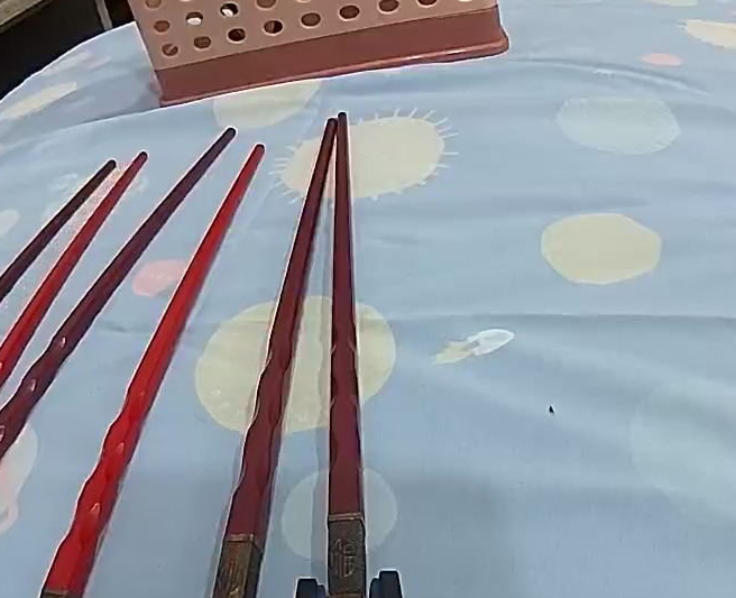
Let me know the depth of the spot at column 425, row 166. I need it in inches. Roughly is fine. 10 inches.
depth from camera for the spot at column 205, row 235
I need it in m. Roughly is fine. 0.23 meters.
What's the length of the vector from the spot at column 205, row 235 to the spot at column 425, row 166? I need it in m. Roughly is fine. 0.08 meters.
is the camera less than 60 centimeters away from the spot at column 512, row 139 Yep.
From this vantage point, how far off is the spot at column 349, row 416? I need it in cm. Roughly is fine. 16 centimeters.
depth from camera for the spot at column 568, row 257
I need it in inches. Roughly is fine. 8 inches.
